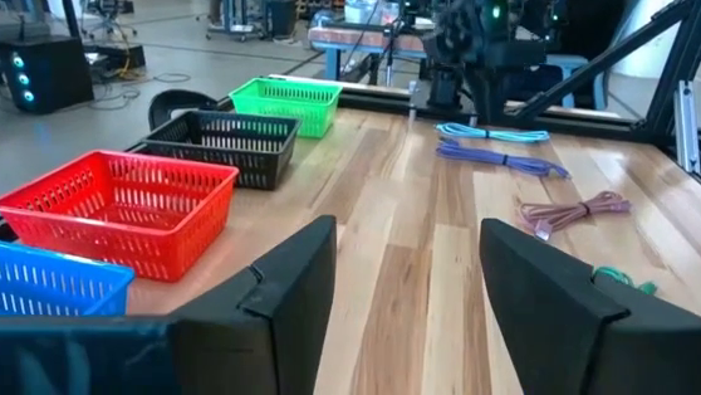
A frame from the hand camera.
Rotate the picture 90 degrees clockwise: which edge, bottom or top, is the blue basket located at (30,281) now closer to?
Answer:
top
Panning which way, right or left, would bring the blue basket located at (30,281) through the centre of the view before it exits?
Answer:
left
